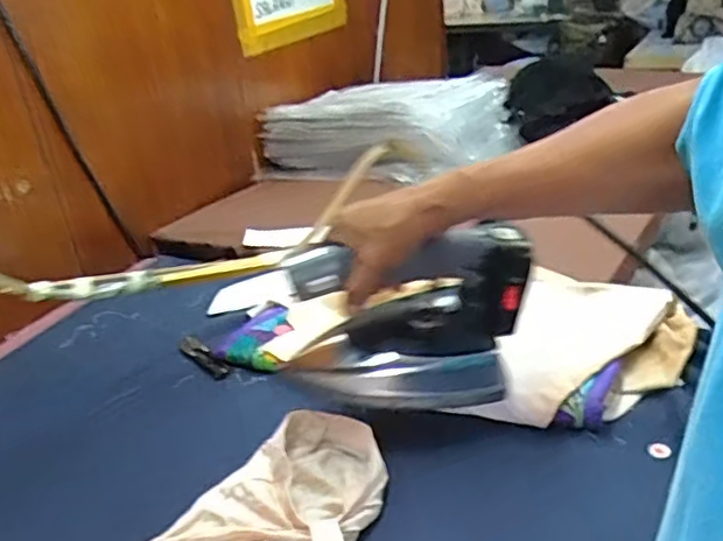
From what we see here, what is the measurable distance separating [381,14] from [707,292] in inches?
36.43

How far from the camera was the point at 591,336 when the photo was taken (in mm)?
639

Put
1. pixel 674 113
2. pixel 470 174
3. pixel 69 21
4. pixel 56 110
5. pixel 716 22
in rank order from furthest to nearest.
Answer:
pixel 716 22 > pixel 69 21 > pixel 56 110 > pixel 470 174 > pixel 674 113

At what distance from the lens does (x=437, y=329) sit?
54.9 centimetres

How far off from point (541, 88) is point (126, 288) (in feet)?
2.884

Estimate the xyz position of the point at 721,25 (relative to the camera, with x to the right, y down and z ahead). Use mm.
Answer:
(1312, -895, 2460)

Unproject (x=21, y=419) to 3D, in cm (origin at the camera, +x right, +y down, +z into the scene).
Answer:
(-34.6, 15.1, 68.7)

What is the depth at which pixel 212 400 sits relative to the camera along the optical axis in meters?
0.693

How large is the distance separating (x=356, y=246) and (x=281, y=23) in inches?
34.41

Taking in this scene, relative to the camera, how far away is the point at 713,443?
0.746 ft

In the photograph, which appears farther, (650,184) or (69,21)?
(69,21)

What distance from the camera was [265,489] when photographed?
53.2cm

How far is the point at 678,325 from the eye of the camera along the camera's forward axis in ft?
2.097

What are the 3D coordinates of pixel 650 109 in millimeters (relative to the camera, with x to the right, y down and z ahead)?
(176, -99, 411)

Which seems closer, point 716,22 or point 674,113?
point 674,113

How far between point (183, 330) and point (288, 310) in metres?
0.137

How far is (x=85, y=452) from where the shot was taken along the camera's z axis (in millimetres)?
656

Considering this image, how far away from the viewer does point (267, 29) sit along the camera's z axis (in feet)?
4.000

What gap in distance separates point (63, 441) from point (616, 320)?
0.549 metres

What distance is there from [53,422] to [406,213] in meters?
0.438

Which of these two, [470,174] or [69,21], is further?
[69,21]

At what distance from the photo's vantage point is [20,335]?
836 millimetres

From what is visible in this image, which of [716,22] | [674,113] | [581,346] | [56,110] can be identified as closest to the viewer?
[674,113]
